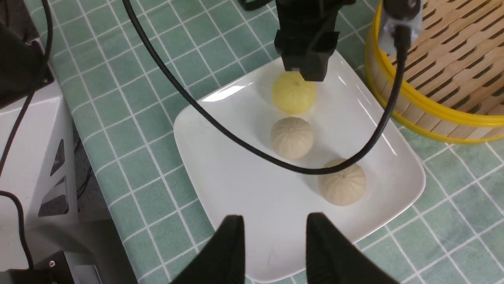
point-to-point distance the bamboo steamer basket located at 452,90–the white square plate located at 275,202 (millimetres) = 251
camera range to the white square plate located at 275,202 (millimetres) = 423
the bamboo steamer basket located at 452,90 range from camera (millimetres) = 430
